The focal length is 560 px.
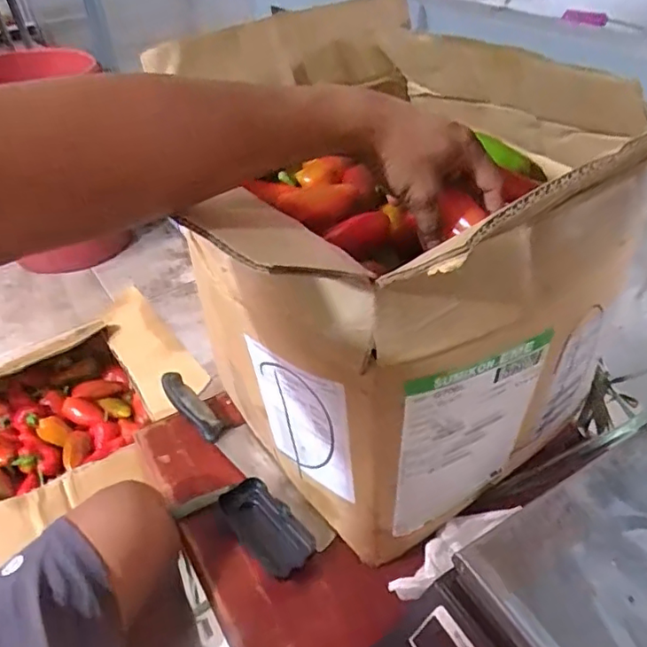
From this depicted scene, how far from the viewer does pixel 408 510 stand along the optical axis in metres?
0.49

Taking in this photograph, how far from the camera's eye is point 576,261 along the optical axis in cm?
40.9

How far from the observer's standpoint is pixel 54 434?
929 mm

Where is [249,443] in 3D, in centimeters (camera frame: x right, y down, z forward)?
(-8.7, 14.1, 65.3)

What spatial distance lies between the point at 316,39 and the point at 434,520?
50.4cm

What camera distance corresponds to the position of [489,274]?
36.7 cm

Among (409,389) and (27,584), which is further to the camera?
(27,584)

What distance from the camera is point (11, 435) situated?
36.09 inches

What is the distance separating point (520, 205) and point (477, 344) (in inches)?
5.76

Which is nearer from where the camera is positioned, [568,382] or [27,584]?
[27,584]

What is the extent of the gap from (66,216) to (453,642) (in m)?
0.40

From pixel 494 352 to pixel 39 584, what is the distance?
39.4 centimetres

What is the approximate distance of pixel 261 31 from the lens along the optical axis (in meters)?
0.54

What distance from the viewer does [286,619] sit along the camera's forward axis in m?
0.52

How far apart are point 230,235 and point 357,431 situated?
7.63 inches

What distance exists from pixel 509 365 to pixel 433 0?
489mm

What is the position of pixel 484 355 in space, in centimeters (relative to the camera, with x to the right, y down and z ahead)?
(11.6, 2.3, 39.9)

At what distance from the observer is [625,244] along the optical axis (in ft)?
1.44

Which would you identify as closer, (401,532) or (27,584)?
(27,584)

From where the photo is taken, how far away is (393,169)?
1.305ft

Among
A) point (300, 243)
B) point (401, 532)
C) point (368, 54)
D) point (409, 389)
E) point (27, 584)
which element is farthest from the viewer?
point (368, 54)

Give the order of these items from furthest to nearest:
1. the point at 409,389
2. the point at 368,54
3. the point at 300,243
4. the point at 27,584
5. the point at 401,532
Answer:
1. the point at 368,54
2. the point at 401,532
3. the point at 27,584
4. the point at 409,389
5. the point at 300,243

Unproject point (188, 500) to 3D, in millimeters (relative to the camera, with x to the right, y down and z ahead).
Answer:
(-147, 193, 606)
